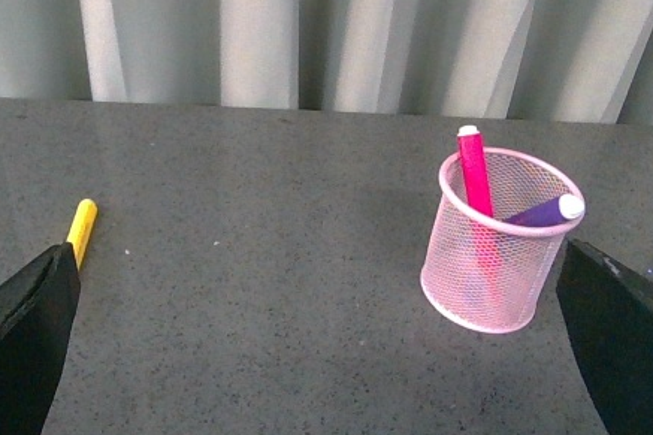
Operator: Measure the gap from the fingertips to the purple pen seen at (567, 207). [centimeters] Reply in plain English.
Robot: 32.8 cm in a straight line.
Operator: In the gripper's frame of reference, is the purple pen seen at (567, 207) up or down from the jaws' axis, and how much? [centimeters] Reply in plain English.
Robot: You'd move 15.2 cm down.
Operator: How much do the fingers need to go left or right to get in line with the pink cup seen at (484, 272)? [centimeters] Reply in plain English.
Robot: Estimate: 13.9 cm right.
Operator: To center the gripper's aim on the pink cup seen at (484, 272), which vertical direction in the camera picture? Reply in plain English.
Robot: Down, in the camera frame.
